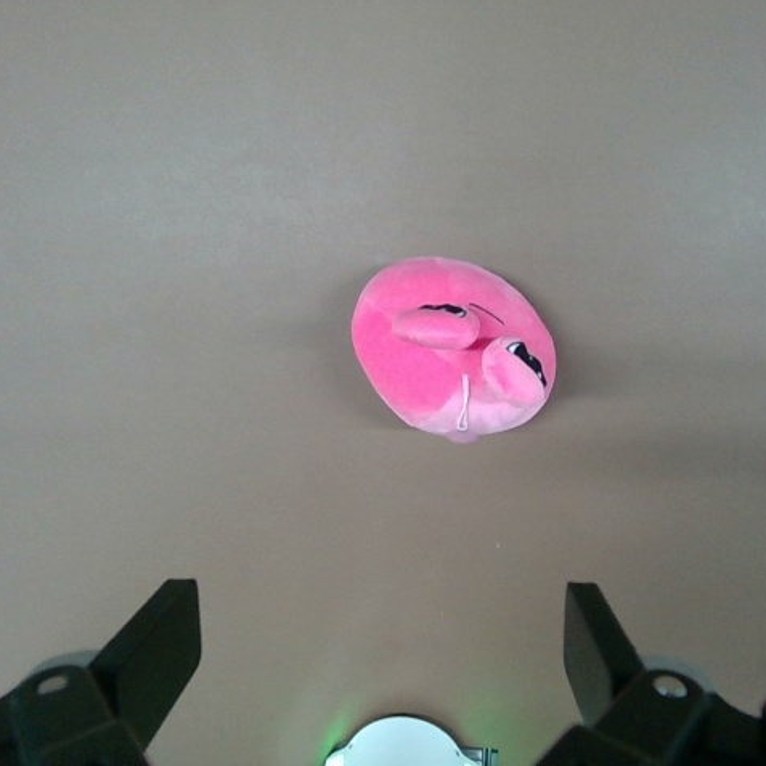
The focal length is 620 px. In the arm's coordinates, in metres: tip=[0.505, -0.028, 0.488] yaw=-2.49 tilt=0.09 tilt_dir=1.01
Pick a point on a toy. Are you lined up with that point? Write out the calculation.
Toy: pixel (452, 344)
Spot straight below the gripper: (447, 412)
Offset right in the picture: about 0.006 m
Offset up in the picture: about 0.058 m
Picture right, in the arm's axes = (cos(yaw), sin(yaw)) = (cos(-2.49), sin(-2.49)) = (-0.795, -0.606)
Picture up, in the arm's axes = (-sin(yaw), cos(yaw)) = (0.606, -0.795)
Move = offset right * picture right + offset up * picture up = 0.006 * (-0.795, -0.606) + 0.058 * (0.606, -0.795) = (0.030, -0.050) m
New position = tip + move = (0.505, -0.028) + (0.030, -0.050) = (0.535, -0.078) m
Length of the move = sqrt(0.030^2 + (-0.050)^2) = 0.058 m
Lined up (within 0.02 m)? 0.058 >= 0.02, so no
